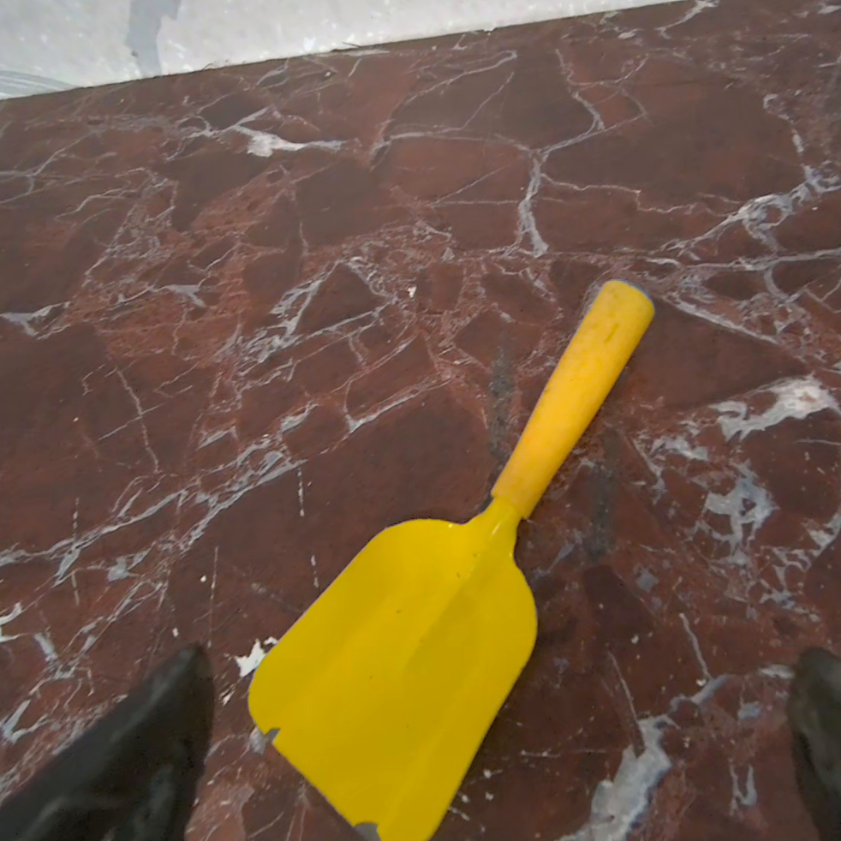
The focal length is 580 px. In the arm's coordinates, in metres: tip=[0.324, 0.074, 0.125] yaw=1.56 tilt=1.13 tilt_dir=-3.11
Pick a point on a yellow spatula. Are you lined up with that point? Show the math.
Yellow spatula: pixel (450, 606)
Where the gripper would land if lowered vertically: (526, 748)
Offset right in the image ≈ -0.025 m
Offset up in the image ≈ 0.040 m
Image right, in the arm's axes = (cos(yaw), sin(yaw)) = (cos(1.56), sin(1.56)) = (0.011, 1.000)
Image up, in the arm's axes = (-sin(yaw), cos(yaw)) = (-1.000, 0.011)
Move = offset right × image right + offset up × image up = -0.025 × (0.011, 1.000) + 0.040 × (-1.000, 0.011) = (-0.040, -0.025) m
Target = tip + move = (0.324, 0.074) + (-0.040, -0.025) = (0.284, 0.049) m
Length of the move = √((-0.040)² + (-0.025)²) = 0.047 m
Lined up (within 0.02 m)? 0.047 ≥ 0.02, so no
